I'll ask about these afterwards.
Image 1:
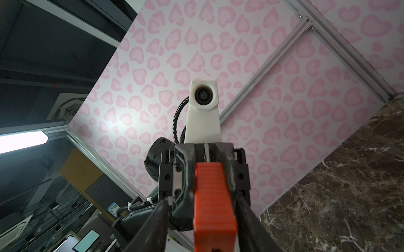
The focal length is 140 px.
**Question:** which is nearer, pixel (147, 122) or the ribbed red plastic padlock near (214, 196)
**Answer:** The ribbed red plastic padlock near (214, 196)

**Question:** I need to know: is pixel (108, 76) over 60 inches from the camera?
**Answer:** No

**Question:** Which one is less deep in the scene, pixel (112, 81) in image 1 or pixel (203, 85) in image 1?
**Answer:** Pixel (203, 85) in image 1

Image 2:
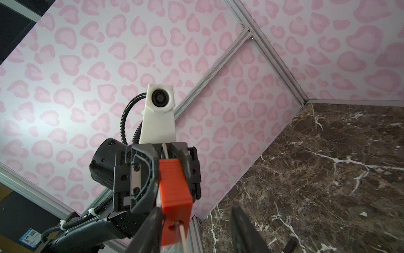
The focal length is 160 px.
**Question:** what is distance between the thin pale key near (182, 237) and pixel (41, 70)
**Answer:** Approx. 30 inches

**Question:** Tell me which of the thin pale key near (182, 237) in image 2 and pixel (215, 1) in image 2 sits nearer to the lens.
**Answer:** The thin pale key near (182, 237) in image 2

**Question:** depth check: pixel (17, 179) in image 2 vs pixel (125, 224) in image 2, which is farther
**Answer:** Pixel (17, 179) in image 2

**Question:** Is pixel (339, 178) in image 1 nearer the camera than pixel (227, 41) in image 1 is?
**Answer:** Yes

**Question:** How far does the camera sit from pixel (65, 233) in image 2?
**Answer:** Approx. 12 inches

